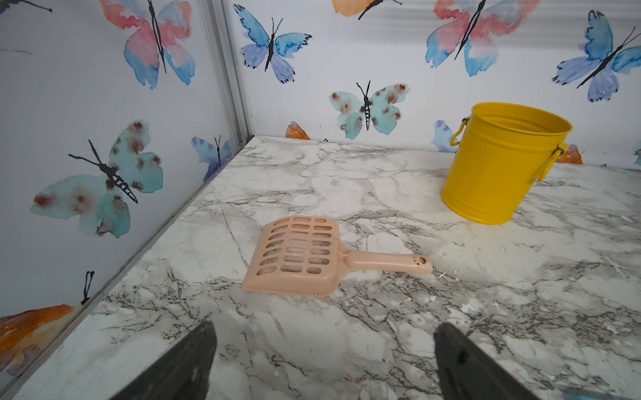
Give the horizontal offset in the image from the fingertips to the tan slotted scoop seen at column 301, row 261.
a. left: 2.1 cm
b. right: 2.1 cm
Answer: a.
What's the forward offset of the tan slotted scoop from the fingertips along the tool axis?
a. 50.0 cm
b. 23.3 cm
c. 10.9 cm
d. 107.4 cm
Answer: c.
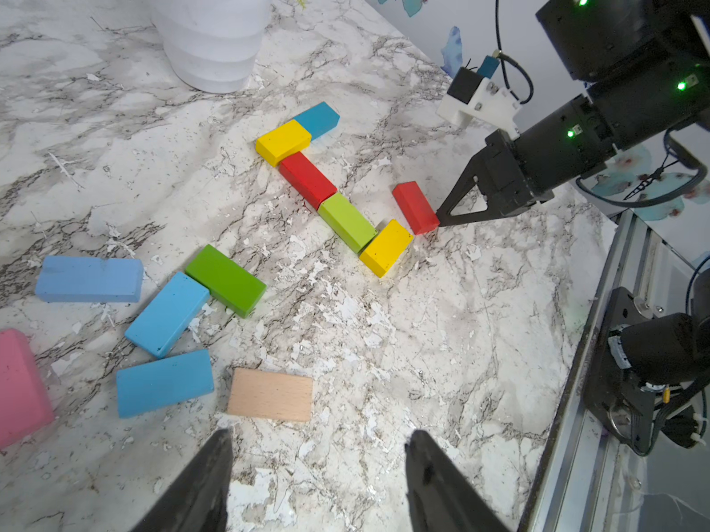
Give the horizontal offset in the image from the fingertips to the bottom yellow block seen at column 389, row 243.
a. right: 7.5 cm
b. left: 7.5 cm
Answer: a.
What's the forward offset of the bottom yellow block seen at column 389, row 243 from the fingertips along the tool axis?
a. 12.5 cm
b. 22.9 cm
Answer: b.
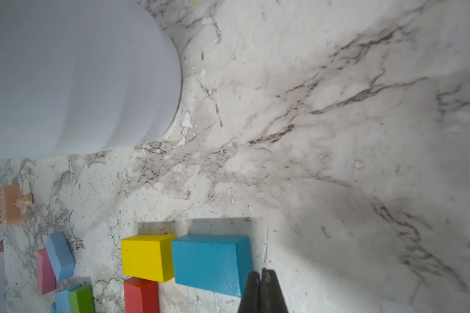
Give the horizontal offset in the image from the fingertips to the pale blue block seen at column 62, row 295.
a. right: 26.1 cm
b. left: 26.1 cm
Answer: b.
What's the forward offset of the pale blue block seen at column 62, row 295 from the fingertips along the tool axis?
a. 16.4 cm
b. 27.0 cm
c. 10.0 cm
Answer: c.
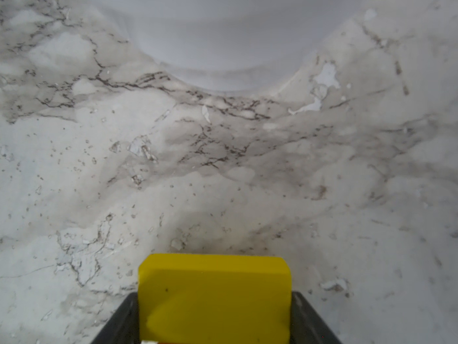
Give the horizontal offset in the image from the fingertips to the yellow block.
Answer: right: 0.3 cm
